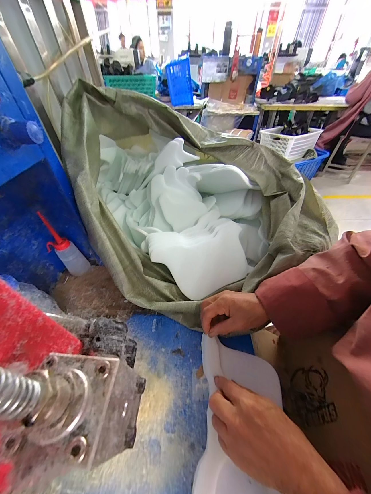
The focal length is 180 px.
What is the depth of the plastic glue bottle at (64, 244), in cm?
45.7
